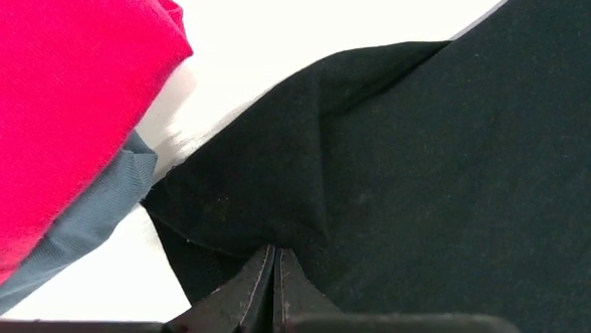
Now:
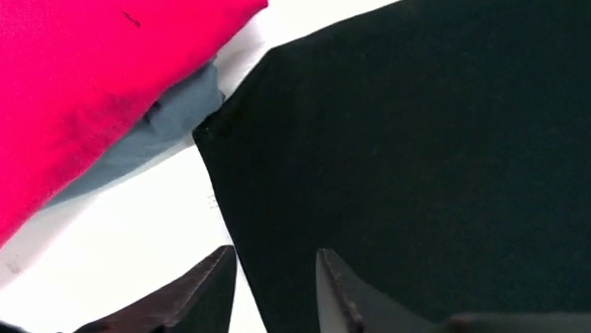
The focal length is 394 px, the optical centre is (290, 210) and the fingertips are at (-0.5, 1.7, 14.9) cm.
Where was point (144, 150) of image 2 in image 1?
[51, 269]
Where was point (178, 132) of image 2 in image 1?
[94, 241]
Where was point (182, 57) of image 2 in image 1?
[65, 176]
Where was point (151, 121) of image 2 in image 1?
[51, 239]
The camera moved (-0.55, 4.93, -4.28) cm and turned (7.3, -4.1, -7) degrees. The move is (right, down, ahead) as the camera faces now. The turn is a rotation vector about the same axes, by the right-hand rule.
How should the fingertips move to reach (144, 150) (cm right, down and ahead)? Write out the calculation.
Match in image 1: (51, 269)
Lens distortion: small
Without the rotation = (51, 269) rotated by (-7.3, 4.1, 7) degrees = (75, 290)
Disparity in y = 290 - 150 = 140 px
Pixels from centre = 290 - 210 = 80 px
Depth = (focal length · move down - pixels from centre · move ahead) / disparity = (394 · 4.93 - 80 · (-4.28)) / 140 = (1942.42 - (-342.4)) / 140 = 2284.82 / 140 = 16.3 cm
Right of the camera = (x - centre x) · depth / focal length = (144 - 290) · 16.3 / 394 = -6.0 cm
Down from the camera = (y - centre y) · depth / focal length = (150 - 210) · 16.3 / 394 = -2.5 cm
Offset = (right, down, depth) - fingertips = (-6.0, -2.5, 16.3) - (-0.5, 1.7, 14.9) = (-5.5, -4.2, 1.4) cm
Between the fingers? no
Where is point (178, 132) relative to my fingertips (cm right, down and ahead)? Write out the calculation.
Match in image 1: (94, 241)
Lens distortion: small
Without the rotation = (94, 241) rotated by (-7.3, 4.1, 7) degrees = (120, 268)
Disparity in y = 268 - 132 = 136 px
Pixels from centre = 268 - 210 = 58 px
Depth = (focal length · move down - pixels from centre · move ahead) / disparity = (394 · 4.93 - 58 · (-4.28)) / 136 = (1942.42 - (-248.24)) / 136 = 2190.66 / 136 = 16.1 cm
Right of the camera = (x - centre x) · depth / focal length = (178 - 290) · 16.1 / 394 = -4.6 cm
Down from the camera = (y - centre y) · depth / focal length = (132 - 210) · 16.1 / 394 = -3.2 cm
Offset = (right, down, depth) - fingertips = (-4.6, -3.2, 16.1) - (-0.5, 1.7, 14.9) = (-4.1, -4.9, 1.2) cm
Between the fingers? no
